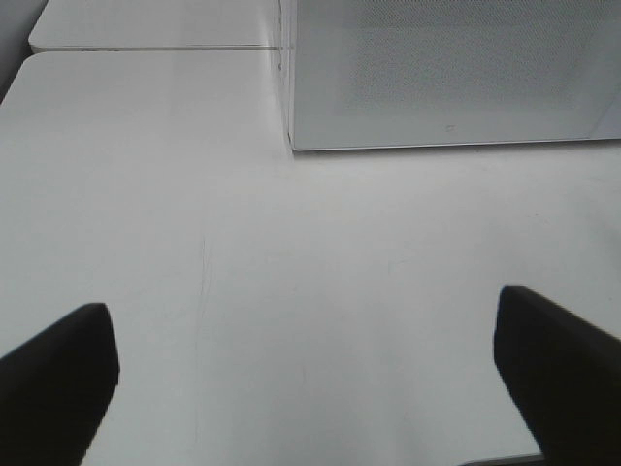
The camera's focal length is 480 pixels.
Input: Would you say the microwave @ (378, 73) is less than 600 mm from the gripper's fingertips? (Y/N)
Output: Y
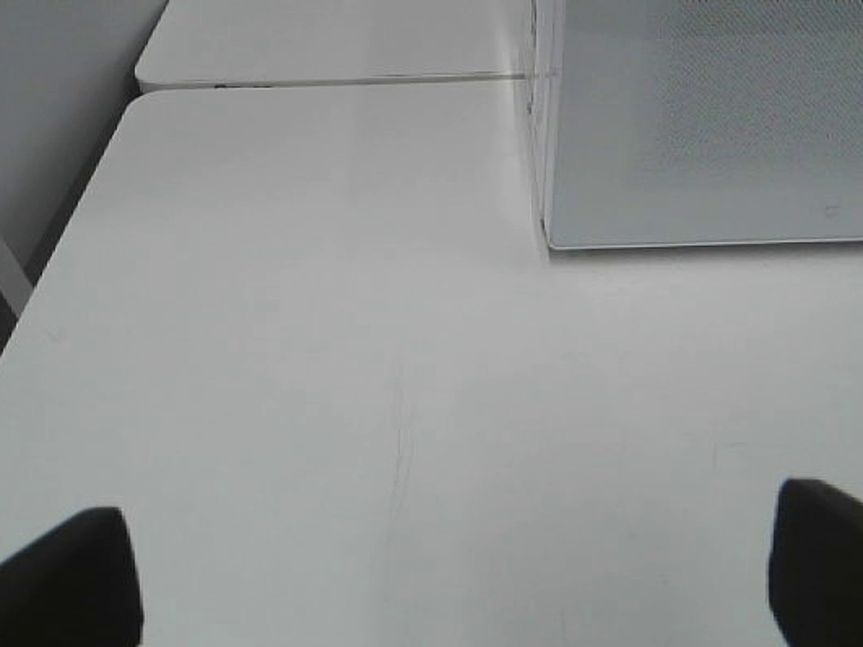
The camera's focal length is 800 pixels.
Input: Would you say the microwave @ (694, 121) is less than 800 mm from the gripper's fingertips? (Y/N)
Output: Y
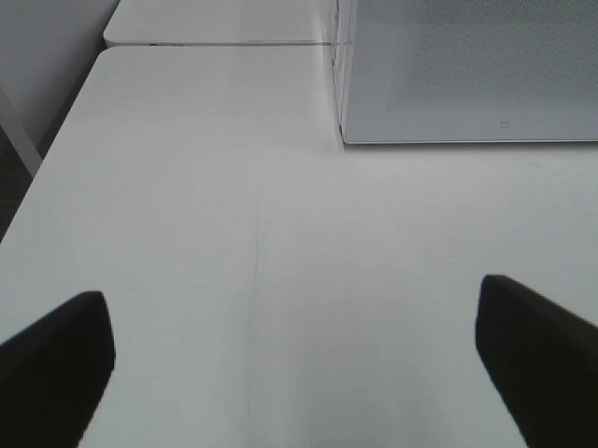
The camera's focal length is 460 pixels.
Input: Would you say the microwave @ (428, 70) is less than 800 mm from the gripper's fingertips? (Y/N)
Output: Y
